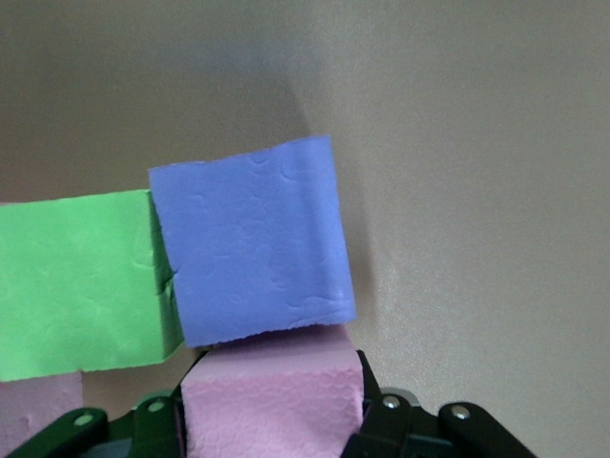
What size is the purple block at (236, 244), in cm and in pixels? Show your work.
Physical span ≈ 5.7 cm
Endpoints: (167, 256), (342, 227)
Apparent span = √((342 - 167)² + (256 - 227)²) = 177 px
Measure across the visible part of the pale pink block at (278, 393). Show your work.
Physical span ≈ 5.7 cm
Endpoints: (183, 397), (363, 390)
Apparent span = √((363 - 183)² + (397 - 390)²) = 180 px
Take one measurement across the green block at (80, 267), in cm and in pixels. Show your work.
Physical span ≈ 5.4 cm
Endpoints: (73, 198), (92, 370)
Apparent span = √((92 - 73)² + (370 - 198)²) = 173 px
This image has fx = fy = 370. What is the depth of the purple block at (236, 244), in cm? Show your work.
Distance from the camera = focal length · physical span / apparent span = 370 · 5.7 / 177 = 11.9 cm
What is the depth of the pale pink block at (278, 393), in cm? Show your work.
Distance from the camera = focal length · physical span / apparent span = 370 · 5.7 / 180 = 11.7 cm
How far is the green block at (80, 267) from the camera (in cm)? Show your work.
Distance from the camera = focal length · physical span / apparent span = 370 · 5.4 / 173 = 11.5 cm
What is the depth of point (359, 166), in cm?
17.8
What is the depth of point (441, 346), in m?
0.184
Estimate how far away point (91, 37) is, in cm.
17.6
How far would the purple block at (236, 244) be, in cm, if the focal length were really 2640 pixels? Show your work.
Distance from the camera = focal length · physical span / apparent span = 2640 · 5.7 / 177 = 85.0 cm
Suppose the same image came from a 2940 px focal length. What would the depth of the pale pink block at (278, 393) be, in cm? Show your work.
Distance from the camera = focal length · physical span / apparent span = 2940 · 5.7 / 180 = 93.1 cm
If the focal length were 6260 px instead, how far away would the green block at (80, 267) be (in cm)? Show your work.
Distance from the camera = focal length · physical span / apparent span = 6260 · 5.4 / 173 = 195.4 cm
